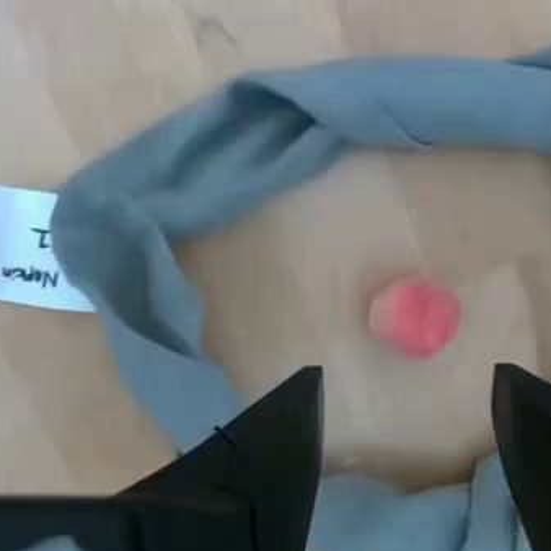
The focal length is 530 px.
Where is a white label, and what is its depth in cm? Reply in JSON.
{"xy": [13, 246], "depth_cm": 16.2}
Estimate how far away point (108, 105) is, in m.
0.165
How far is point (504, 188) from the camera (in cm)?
20.1
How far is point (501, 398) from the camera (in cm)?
9.9
